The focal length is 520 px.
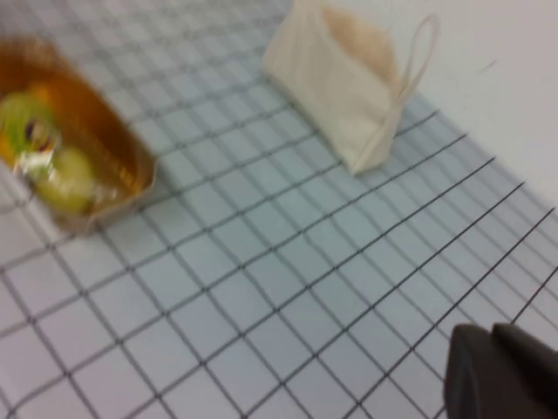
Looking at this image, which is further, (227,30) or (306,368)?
(227,30)

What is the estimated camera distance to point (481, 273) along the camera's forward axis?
60.4cm

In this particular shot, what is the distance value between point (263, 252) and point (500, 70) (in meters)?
0.43

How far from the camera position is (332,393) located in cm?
44.9

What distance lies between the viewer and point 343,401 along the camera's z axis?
44.7cm

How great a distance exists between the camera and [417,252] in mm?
588

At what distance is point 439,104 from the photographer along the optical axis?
0.78 metres

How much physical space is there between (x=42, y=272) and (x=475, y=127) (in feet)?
1.97

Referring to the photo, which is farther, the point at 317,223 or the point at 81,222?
the point at 317,223

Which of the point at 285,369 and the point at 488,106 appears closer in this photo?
the point at 285,369

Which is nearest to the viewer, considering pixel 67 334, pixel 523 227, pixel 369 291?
pixel 67 334

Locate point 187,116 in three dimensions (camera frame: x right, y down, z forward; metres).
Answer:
(-0.093, -0.109, 0.581)

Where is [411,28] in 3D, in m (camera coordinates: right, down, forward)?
(0.205, -0.275, 0.779)

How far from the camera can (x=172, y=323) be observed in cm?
42.4

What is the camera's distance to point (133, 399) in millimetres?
379

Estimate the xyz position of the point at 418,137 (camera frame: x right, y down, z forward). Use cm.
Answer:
(20.2, -10.7, 72.2)

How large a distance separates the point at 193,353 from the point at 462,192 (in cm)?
43.2

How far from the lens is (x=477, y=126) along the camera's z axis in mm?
746

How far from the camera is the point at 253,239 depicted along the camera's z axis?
509mm

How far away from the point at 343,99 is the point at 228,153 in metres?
0.14

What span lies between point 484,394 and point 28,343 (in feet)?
1.19

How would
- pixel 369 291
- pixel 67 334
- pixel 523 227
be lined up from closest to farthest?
pixel 67 334, pixel 369 291, pixel 523 227

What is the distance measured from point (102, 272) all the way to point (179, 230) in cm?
8.5
